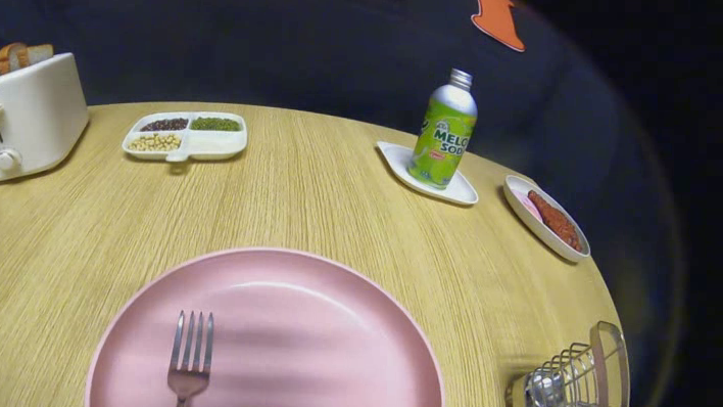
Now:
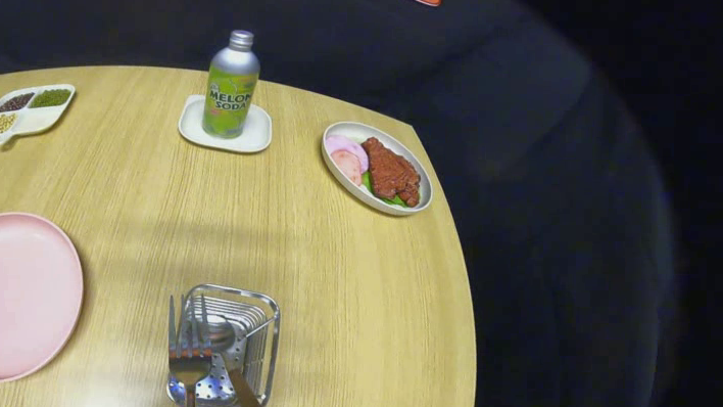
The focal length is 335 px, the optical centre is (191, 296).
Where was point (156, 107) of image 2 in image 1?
[347, 149]
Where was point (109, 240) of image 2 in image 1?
[404, 294]
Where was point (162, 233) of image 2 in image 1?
[452, 291]
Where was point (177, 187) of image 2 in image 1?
[433, 239]
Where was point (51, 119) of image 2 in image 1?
[233, 144]
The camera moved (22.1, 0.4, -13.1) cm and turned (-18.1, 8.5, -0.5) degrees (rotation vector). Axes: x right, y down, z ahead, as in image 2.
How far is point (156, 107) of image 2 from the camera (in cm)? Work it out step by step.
Same point in image 1: (347, 149)
Lens distortion: too large to triangulate
Depth ~ 45.0 cm
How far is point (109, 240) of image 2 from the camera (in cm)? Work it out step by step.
Same point in image 1: (404, 294)
Lens distortion: too large to triangulate
Depth ~ 36.2 cm
